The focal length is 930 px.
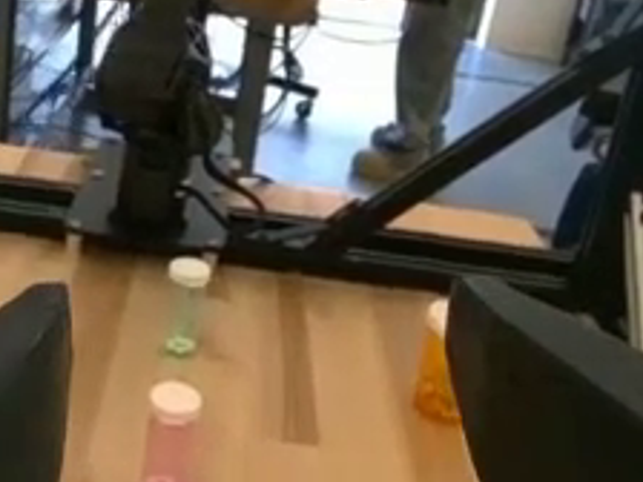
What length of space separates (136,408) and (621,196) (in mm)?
423

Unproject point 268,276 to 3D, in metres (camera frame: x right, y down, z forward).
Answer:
(-0.045, 0.028, 0.751)

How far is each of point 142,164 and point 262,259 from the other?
12.5cm

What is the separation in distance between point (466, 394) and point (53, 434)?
0.044 meters

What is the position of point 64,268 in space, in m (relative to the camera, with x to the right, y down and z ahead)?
(-0.196, 0.021, 0.691)

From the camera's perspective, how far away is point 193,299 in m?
0.634

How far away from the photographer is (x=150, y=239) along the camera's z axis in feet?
2.384

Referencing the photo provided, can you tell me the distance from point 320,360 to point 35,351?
0.574m

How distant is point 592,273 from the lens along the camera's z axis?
79.5 cm

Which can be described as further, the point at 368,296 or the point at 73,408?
the point at 368,296

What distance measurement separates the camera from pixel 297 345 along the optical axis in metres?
0.664

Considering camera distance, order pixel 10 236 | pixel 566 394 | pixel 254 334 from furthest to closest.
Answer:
pixel 10 236 > pixel 254 334 > pixel 566 394

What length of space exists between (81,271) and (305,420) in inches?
8.70

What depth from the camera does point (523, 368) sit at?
0.304 ft

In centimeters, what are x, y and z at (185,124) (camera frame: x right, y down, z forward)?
(-10.7, -9.0, 71.2)

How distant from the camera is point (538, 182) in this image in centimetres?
329.9

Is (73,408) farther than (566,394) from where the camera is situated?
Yes

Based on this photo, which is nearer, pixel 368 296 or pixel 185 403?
pixel 185 403

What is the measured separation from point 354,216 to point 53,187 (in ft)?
0.851

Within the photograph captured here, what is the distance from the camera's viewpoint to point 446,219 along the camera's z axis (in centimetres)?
92.3

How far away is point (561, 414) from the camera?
0.086 m

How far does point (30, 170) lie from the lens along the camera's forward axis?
0.826m

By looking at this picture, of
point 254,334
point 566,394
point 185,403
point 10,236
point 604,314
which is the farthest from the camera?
point 604,314
